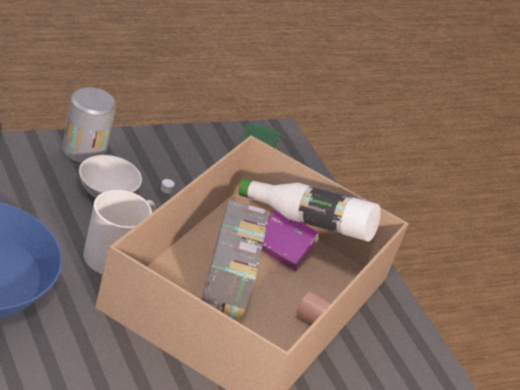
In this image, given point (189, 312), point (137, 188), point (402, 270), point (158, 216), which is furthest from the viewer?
point (402, 270)

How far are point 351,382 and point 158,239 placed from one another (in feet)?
1.193

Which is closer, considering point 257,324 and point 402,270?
point 257,324

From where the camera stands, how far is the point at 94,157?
82.96 inches

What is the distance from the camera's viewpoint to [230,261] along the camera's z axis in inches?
74.38

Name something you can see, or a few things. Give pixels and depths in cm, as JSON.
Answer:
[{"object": "can", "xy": [88, 124], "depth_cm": 209.2}, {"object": "mug", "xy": [108, 232], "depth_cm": 189.9}]

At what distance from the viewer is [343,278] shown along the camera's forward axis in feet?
6.812

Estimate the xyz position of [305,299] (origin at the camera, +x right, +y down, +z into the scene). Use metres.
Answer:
(0.068, 0.159, 1.953)

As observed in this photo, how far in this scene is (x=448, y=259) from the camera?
3.765 metres

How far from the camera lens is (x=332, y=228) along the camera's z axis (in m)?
2.012

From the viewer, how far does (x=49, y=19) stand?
4249 millimetres

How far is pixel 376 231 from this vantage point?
2.069 m

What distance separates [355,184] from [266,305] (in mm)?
1998

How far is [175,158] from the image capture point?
2221mm

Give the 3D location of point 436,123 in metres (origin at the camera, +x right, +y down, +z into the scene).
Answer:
(0.596, -0.240, 4.339)

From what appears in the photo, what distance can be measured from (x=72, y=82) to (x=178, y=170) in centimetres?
187.8

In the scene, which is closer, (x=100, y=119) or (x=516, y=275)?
(x=100, y=119)

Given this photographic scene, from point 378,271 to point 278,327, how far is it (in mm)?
188
